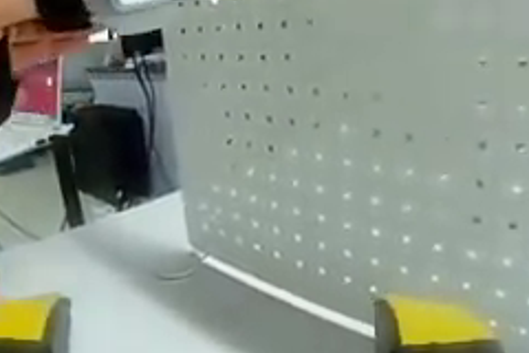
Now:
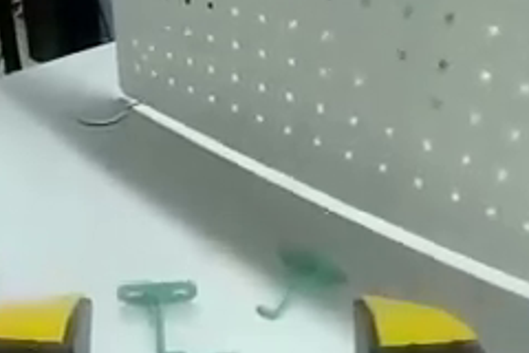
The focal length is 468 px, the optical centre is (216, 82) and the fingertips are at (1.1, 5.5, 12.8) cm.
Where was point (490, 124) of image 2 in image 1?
[525, 230]
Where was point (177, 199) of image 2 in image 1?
[253, 339]
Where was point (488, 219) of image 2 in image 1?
out of view
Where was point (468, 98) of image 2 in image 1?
[505, 210]
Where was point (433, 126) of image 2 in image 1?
[475, 238]
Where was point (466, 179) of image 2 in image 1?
[508, 278]
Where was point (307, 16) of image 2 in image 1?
[358, 154]
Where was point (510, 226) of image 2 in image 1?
out of view
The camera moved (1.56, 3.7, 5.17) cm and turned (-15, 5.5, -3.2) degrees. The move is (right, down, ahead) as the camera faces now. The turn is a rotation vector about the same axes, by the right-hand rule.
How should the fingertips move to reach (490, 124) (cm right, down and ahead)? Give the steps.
Match in image 1: (525, 230)
Lens distortion: too large to triangulate
Estimated depth ~ 22.2 cm
Right of the camera ~ 14.9 cm
Down from the camera ~ 2.3 cm
From the fingertips = (right, down, depth) - fingertips = (14.9, 2.3, 22.2) - (1.1, 5.5, 12.8) = (13.8, -3.2, 9.4) cm
If I closed now, would that point be between the fingertips? no
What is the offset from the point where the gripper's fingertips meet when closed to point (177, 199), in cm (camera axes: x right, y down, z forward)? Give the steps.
Match in image 1: (253, 339)
Lens distortion: too large to triangulate
Estimated depth ~ 33.8 cm
Right of the camera ~ -2.9 cm
Down from the camera ~ 8.7 cm
From the fingertips = (right, down, depth) - fingertips = (-2.9, 8.7, 33.8) - (1.1, 5.5, 12.8) = (-4.0, 3.2, 21.0) cm
If I closed now, would that point be between the fingertips? no
